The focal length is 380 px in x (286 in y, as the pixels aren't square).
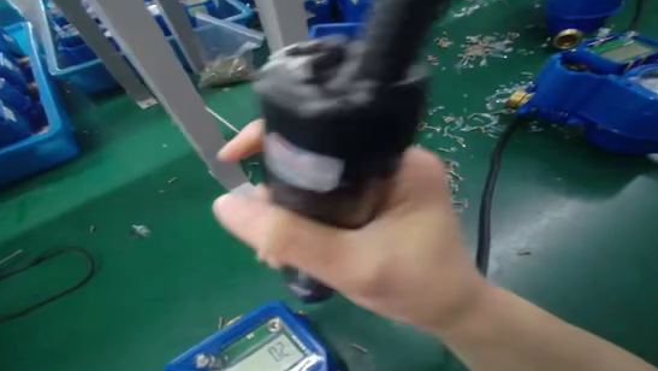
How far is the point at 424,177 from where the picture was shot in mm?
136

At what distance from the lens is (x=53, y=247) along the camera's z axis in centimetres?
43.5

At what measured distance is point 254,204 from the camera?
118 millimetres

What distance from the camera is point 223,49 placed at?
2.015 feet

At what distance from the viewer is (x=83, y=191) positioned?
49.8 centimetres

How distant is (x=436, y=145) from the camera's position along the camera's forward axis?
488mm

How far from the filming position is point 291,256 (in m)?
0.111

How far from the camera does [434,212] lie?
5.40 inches
